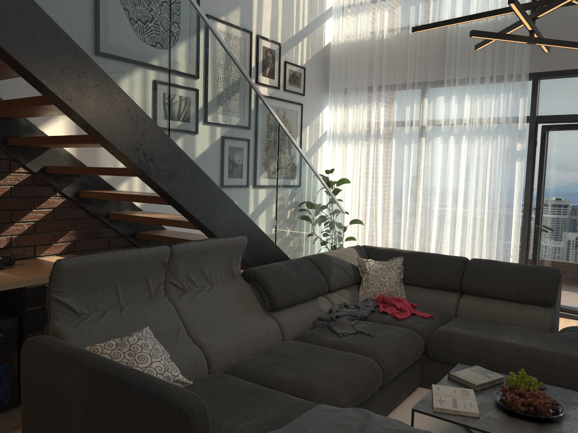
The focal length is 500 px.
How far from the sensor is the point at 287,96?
18.7 feet

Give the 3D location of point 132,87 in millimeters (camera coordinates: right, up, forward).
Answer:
(-823, 683, 2640)

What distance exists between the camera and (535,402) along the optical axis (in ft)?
7.14

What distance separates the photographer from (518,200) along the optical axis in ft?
16.6

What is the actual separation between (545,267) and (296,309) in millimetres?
1861

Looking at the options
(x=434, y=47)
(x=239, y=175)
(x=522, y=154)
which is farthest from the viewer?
(x=434, y=47)

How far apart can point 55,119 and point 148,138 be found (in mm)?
1222

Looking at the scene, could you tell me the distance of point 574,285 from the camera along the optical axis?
5203 mm

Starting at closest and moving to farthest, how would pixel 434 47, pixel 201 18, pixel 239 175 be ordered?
pixel 201 18 < pixel 239 175 < pixel 434 47

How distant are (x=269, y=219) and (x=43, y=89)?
1.83 m

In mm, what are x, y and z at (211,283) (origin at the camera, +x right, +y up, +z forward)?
(-466, -405, 3007)

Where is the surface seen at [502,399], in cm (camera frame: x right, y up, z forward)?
(100, -86, 235)

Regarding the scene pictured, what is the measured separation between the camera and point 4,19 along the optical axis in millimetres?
2057

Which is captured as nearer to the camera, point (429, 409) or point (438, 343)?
point (429, 409)

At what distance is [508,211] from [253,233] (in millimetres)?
3009

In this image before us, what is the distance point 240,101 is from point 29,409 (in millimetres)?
2144

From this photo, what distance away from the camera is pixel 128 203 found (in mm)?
4038

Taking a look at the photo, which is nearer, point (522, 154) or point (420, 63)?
point (522, 154)

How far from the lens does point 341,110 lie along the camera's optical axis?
617cm

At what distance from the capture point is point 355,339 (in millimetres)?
2987

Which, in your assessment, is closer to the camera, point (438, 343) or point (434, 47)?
point (438, 343)

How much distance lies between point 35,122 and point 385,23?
4.00m

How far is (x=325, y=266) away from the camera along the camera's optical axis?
3756 mm
